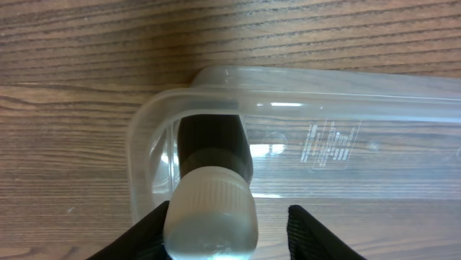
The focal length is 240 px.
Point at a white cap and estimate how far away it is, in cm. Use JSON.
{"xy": [210, 228], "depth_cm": 7.0}
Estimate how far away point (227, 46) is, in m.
0.15
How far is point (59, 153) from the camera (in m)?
0.18
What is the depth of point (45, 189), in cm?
19.8
